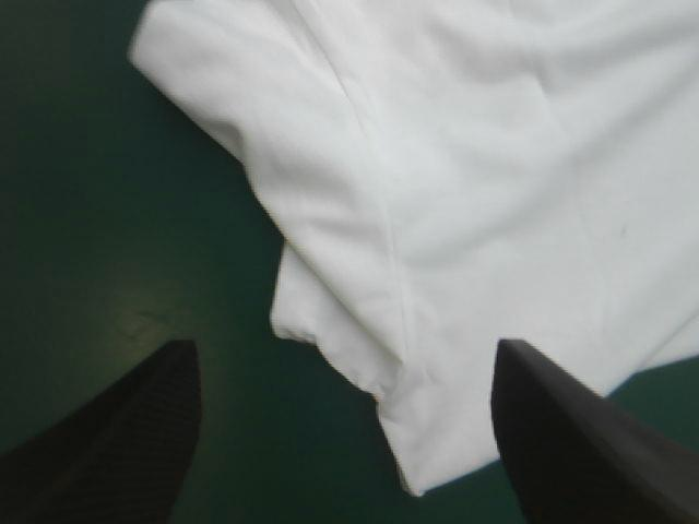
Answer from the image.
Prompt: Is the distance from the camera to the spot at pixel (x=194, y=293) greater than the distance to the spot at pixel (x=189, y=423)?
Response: Yes

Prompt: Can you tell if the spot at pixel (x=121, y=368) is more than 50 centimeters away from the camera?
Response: No

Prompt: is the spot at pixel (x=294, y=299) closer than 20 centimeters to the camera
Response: No

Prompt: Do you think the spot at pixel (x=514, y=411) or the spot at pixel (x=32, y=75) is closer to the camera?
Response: That would be the spot at pixel (x=514, y=411).

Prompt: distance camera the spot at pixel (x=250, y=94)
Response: 26 centimeters, roughly.

